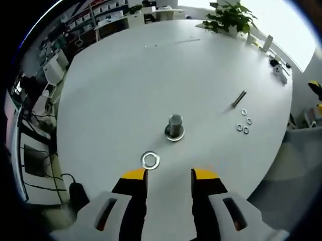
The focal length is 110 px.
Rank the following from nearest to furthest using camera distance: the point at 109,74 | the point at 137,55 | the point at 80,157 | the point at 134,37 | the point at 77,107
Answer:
the point at 80,157
the point at 77,107
the point at 109,74
the point at 137,55
the point at 134,37

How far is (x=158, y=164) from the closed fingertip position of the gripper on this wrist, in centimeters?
7.0

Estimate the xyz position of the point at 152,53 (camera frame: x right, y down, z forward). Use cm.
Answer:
(-5.8, -26.4, 33.9)

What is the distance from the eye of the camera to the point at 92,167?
18.0 centimetres

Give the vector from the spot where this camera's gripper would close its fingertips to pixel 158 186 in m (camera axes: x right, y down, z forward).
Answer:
(-0.015, 0.067, 0.046)

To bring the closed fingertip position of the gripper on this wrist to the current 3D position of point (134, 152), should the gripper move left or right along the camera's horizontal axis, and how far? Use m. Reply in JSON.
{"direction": "left", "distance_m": 0.063}

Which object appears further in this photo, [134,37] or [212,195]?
[134,37]

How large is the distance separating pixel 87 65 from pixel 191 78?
491 millimetres

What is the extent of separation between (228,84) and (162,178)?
303 millimetres

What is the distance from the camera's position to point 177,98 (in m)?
0.246

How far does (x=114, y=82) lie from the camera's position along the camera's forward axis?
0.278 m

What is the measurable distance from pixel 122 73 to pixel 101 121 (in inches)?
6.81

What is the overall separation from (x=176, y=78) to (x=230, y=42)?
571mm

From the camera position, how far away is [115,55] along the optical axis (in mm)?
357

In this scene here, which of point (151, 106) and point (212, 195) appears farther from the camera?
point (151, 106)

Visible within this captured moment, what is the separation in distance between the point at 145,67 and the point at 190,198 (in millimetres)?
364

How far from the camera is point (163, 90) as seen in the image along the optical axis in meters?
0.256

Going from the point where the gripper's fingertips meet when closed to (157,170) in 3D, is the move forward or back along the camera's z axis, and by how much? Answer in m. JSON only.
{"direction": "forward", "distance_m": 0.059}

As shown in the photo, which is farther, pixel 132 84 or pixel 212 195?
pixel 132 84

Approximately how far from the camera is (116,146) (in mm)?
201

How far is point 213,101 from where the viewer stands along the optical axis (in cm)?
24.2

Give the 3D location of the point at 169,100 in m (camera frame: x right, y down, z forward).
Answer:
(0.004, -0.050, 0.243)

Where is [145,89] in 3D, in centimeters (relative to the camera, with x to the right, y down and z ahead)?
(-5.7, -8.6, 26.0)

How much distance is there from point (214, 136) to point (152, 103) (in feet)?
0.504

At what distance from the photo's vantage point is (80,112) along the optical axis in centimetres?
23.9

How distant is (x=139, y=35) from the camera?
45.9 centimetres

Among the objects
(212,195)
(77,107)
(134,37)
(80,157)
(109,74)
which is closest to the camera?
(212,195)
